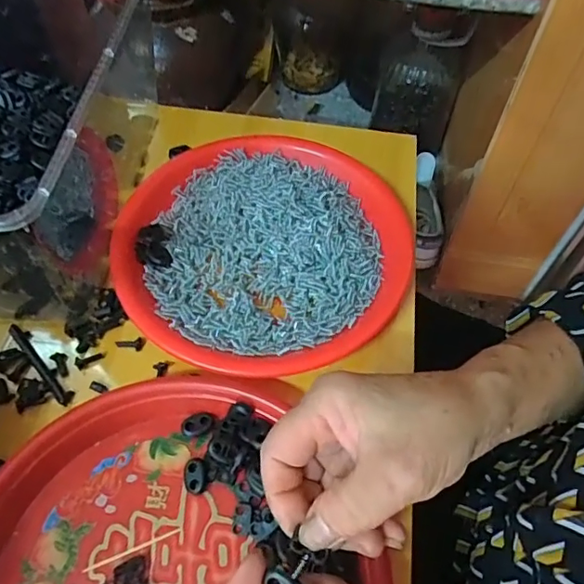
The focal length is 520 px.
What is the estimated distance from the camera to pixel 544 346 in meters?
0.29

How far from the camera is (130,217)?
0.42m

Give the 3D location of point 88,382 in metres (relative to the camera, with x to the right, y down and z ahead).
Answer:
(-0.142, 0.064, 0.367)

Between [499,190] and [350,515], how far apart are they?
2.286 feet

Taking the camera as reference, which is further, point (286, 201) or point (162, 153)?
point (162, 153)

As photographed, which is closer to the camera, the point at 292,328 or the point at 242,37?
the point at 292,328

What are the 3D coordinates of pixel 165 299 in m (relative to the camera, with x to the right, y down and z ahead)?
(-0.094, 0.006, 0.388)

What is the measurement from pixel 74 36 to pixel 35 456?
0.98m

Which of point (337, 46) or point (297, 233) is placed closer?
point (297, 233)

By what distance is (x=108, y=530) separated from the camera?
314 millimetres

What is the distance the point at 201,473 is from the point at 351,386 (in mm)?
141

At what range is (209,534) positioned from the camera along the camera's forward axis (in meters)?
0.31

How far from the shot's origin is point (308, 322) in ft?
1.25

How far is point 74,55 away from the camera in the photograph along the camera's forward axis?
106.5 centimetres

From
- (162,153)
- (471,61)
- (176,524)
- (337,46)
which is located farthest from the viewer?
(337,46)

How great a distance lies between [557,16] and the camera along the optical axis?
0.59m

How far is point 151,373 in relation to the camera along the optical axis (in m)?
0.37

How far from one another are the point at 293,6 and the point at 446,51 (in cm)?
33.8

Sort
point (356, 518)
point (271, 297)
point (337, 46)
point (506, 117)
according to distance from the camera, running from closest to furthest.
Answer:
point (356, 518) → point (271, 297) → point (506, 117) → point (337, 46)

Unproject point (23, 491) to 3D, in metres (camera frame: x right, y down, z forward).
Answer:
(-0.163, 0.121, 0.320)

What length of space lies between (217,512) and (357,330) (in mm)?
152

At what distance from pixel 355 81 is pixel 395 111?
0.19 m

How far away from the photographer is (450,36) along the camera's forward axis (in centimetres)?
87.0
